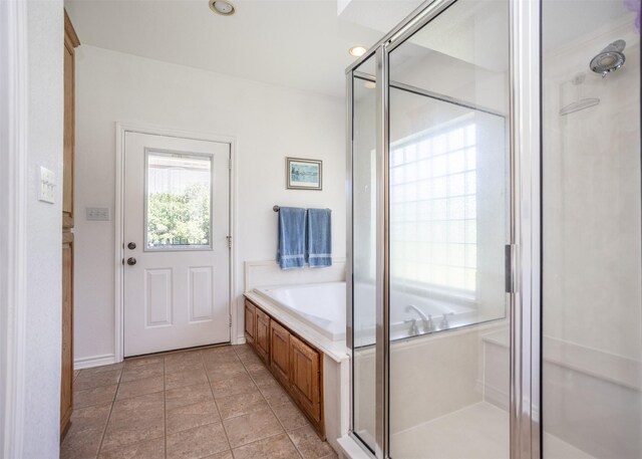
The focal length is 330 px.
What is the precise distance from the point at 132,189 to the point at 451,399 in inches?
107

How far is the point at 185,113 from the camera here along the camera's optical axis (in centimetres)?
290

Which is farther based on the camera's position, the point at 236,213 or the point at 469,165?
the point at 236,213

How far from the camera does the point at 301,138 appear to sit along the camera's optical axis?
3375 mm

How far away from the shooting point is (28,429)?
3.04ft

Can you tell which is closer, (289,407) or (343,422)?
(343,422)

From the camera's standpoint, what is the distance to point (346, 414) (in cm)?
154

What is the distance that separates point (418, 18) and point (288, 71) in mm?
1963

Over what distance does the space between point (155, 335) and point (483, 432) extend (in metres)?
2.55

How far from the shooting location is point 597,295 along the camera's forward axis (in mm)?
1054

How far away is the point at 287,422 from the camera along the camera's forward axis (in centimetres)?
181

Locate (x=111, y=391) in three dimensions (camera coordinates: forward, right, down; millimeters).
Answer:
(2160, -1385, 1069)

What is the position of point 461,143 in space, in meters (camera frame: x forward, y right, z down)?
(1.30, 0.56, -0.34)

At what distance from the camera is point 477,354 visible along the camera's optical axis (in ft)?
4.40

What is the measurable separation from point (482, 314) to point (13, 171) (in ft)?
5.22

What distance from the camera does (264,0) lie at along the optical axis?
207 centimetres

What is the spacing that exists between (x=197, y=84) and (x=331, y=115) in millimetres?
1359

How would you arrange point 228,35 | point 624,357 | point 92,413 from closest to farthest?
point 624,357, point 92,413, point 228,35

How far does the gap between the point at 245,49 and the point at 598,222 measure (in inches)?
102

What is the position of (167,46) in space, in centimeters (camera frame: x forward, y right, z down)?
(258, -122, -144)

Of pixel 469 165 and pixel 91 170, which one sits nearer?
pixel 469 165

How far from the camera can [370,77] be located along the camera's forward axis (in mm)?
1520

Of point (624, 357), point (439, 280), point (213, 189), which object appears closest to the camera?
point (624, 357)
